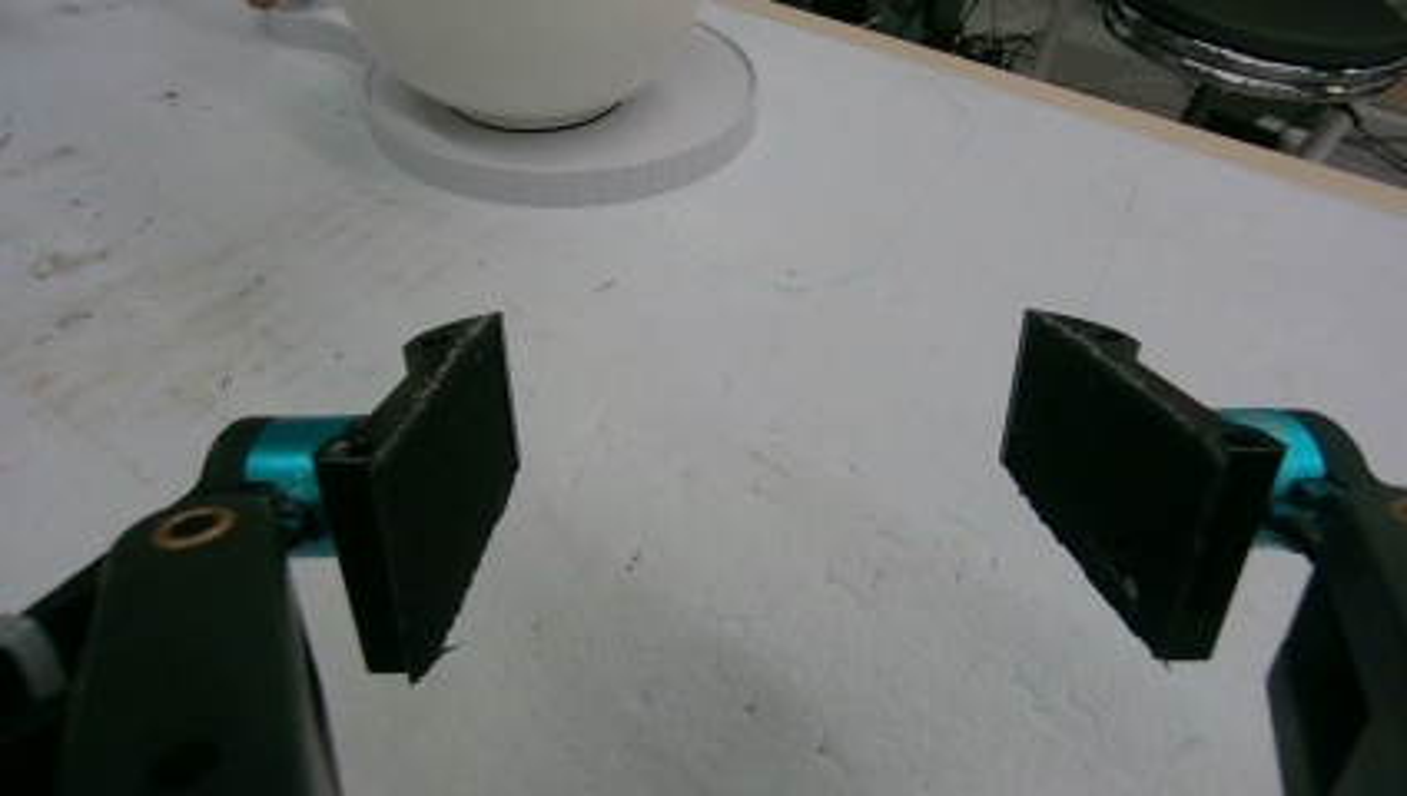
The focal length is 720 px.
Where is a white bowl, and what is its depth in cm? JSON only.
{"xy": [529, 61], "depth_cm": 23.7}
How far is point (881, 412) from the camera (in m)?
0.204
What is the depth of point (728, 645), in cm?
15.7
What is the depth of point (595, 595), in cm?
16.4
